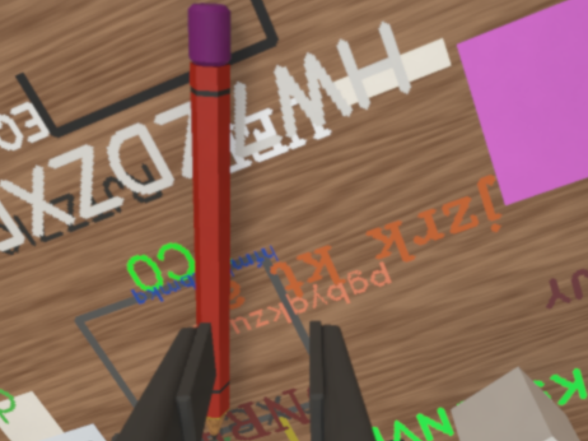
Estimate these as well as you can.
In the photo, the block is found to the right of the gripper.
Only counting the approach direction, the pencil is forward of the fingertip plane by 2.6cm.
The camera is separated from the block by 12.4cm.
From the hand's current position, pixel (337,253) is to the right.
Laterally, the pencil lies away from the gripper tips by 1.2cm to the left.
